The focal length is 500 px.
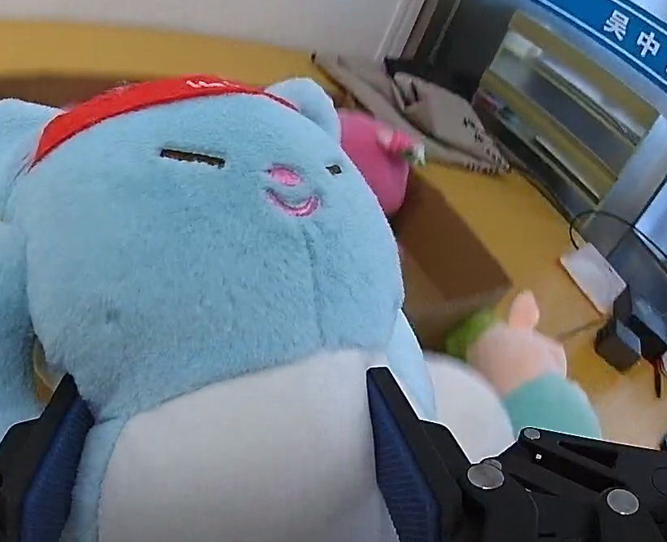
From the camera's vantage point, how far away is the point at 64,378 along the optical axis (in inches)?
3.87

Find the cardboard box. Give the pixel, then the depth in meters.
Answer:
(445, 244), 0.537 meters

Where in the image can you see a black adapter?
[633,325]

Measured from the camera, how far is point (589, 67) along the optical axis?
2.843ft

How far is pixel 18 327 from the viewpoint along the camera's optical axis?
106 millimetres

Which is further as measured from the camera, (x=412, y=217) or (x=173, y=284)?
(x=412, y=217)

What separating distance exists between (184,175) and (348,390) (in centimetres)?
6.4

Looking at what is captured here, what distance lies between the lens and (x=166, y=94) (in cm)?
12.4

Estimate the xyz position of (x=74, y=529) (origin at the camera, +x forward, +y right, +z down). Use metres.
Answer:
(0.089, -0.053, 0.058)

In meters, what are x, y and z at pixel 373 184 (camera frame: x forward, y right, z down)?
(0.491, 0.041, -0.084)

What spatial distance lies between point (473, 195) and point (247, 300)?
750 mm

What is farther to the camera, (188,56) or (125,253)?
(188,56)

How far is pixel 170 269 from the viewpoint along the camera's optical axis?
0.10m

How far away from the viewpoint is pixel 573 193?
0.94 meters

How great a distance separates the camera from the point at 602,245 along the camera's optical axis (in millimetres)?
902

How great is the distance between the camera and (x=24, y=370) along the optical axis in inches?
4.14

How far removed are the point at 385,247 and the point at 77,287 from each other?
0.08 meters

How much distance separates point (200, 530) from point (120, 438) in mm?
26

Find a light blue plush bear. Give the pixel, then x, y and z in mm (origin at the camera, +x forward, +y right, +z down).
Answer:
(200, 301), at (105, -28, 7)

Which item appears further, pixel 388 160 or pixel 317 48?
pixel 317 48
